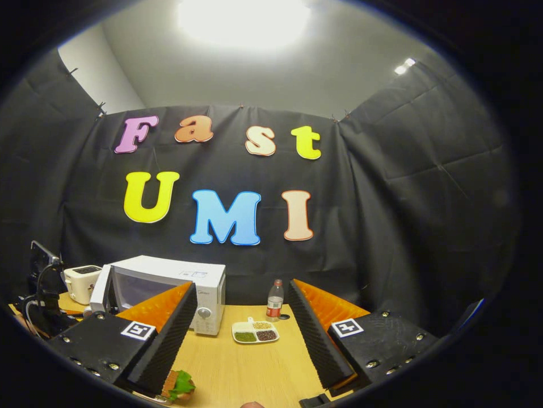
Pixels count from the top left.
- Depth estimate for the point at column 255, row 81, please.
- 1.78 m
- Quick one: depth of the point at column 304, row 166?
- 1.06 m
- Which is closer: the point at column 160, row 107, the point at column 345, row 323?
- the point at column 345, row 323
